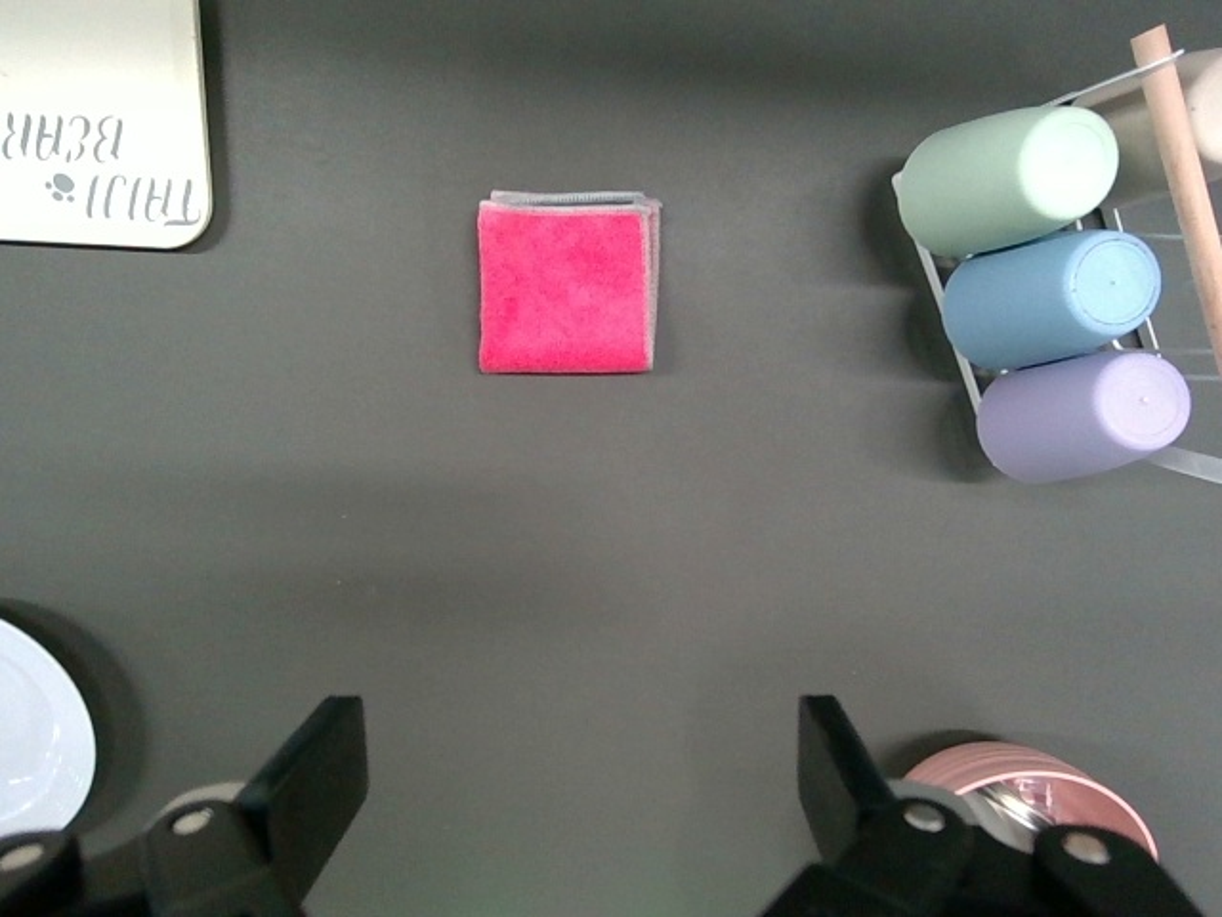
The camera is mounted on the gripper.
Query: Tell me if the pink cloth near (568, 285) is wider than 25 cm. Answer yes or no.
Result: No
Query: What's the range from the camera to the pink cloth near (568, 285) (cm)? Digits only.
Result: 50
